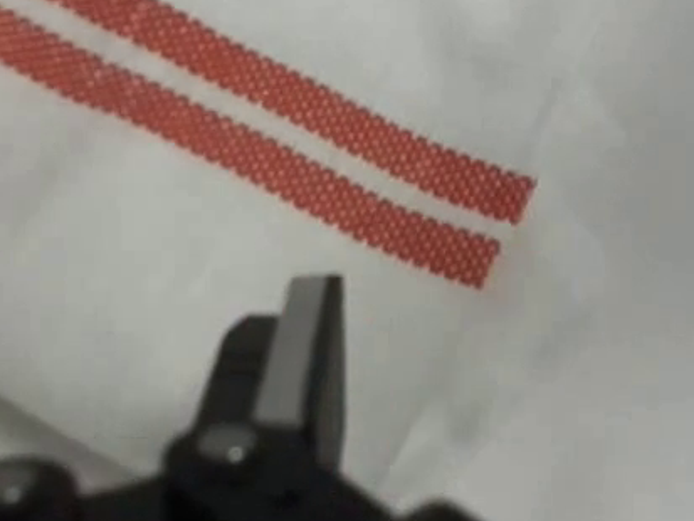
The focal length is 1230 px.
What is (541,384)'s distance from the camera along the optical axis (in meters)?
0.28

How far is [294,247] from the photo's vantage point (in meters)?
0.25

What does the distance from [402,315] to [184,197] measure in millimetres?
50

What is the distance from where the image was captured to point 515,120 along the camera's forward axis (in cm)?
27.5

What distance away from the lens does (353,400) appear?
25.4 centimetres

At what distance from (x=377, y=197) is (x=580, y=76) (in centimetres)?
6.7

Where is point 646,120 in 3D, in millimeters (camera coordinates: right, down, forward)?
(73, -34, 293)

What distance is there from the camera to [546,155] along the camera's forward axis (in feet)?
0.93

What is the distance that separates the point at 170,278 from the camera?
0.24 metres

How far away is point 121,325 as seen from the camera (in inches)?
9.57

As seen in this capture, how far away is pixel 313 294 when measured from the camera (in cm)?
15.3

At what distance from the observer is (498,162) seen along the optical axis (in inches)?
10.59

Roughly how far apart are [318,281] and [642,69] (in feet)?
0.54

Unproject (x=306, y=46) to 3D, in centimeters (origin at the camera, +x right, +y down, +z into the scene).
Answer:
(-0.8, -4.7, 26.6)

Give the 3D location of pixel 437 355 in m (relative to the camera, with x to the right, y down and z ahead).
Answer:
(0.019, 0.020, 0.258)
